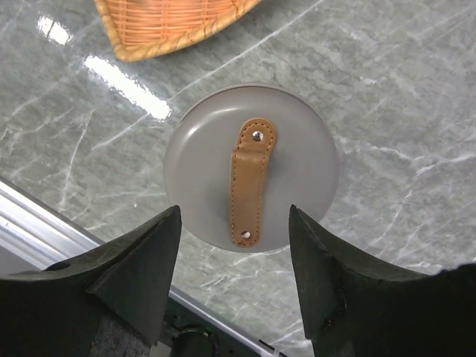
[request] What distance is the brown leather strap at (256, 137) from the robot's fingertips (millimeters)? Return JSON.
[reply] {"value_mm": 42}
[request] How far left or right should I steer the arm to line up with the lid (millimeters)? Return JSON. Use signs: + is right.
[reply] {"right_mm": 36}
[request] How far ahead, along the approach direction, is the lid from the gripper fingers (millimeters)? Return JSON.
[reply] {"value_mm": 27}
